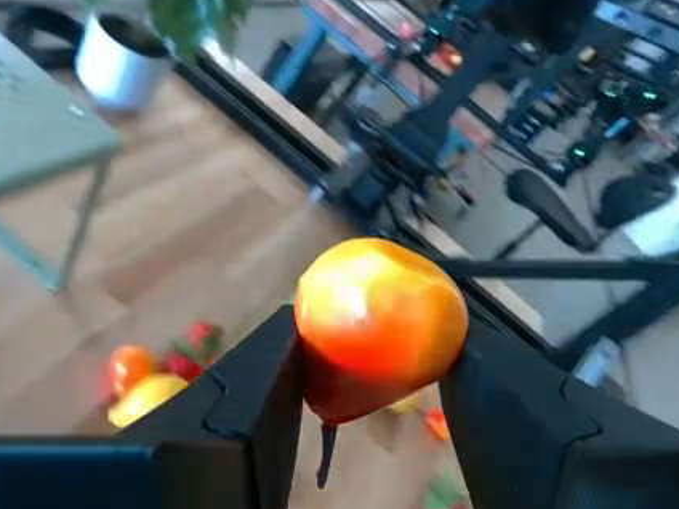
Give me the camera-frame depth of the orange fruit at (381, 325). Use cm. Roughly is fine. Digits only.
8
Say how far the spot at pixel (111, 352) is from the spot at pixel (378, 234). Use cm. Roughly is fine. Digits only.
42
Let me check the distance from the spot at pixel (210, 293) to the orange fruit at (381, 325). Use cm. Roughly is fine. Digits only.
43
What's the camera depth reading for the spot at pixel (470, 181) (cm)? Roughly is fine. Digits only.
319
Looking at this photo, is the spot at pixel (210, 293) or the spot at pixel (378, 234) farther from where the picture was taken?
spot at pixel (378, 234)
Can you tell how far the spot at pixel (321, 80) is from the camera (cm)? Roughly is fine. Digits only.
230
